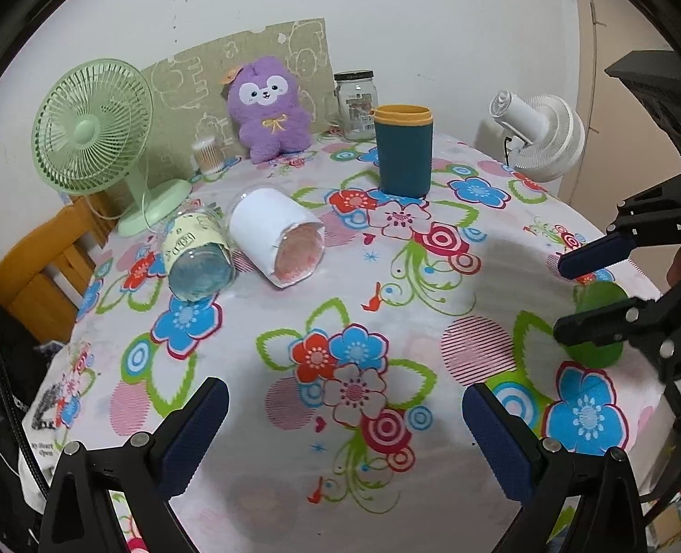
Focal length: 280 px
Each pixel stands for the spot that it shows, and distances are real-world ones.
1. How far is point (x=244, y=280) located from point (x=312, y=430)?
Roughly 16.0 centimetres
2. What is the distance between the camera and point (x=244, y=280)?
Roughly 26.2 centimetres
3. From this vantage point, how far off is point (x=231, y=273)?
Roughly 25.6 centimetres
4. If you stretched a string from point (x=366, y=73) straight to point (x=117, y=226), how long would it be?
Roughly 55.1 centimetres
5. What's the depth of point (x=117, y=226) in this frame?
Roughly 42.4 centimetres
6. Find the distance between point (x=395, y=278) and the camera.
Roughly 23.7 centimetres
